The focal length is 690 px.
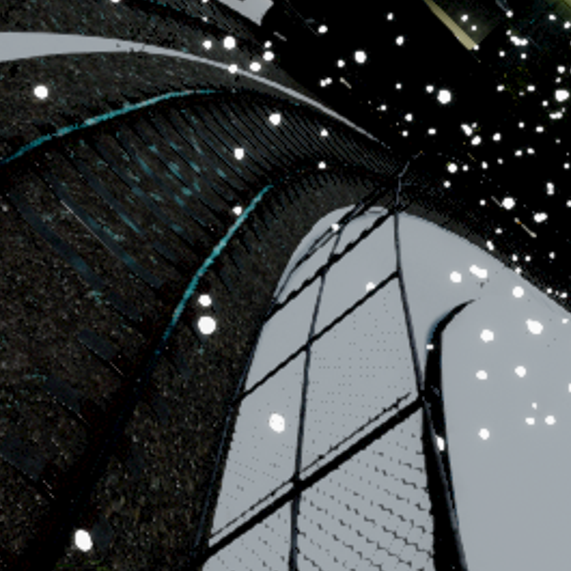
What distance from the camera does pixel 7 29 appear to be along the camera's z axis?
8.20m

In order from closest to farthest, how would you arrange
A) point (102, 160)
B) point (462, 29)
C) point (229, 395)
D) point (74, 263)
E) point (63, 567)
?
1. point (63, 567)
2. point (74, 263)
3. point (229, 395)
4. point (102, 160)
5. point (462, 29)

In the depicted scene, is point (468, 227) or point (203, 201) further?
point (468, 227)

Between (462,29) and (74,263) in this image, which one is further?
(462,29)

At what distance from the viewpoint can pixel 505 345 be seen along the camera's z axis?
55.9 ft

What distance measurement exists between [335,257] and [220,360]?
187 centimetres

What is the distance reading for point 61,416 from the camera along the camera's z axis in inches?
189

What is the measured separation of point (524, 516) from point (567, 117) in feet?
129

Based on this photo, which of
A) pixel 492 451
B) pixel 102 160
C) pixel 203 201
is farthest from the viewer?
pixel 492 451

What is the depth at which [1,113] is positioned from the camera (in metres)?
6.60

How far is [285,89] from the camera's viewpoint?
65.2 ft

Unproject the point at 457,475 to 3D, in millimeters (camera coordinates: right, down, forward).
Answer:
(2040, 2236, 9658)

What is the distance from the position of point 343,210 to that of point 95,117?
8299 millimetres

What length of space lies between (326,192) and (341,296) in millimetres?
4072

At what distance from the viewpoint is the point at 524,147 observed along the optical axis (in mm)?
31843

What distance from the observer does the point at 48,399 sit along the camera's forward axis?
4793 mm

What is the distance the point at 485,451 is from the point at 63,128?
25.1 feet

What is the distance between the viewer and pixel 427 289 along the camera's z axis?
1702cm

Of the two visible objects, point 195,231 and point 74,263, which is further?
point 195,231

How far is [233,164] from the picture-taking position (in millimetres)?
11246

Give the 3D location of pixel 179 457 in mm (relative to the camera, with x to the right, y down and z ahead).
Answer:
(-856, 1294, 5638)

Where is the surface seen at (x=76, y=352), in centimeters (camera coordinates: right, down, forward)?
(-162, 50, 532)

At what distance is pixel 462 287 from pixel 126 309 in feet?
48.3
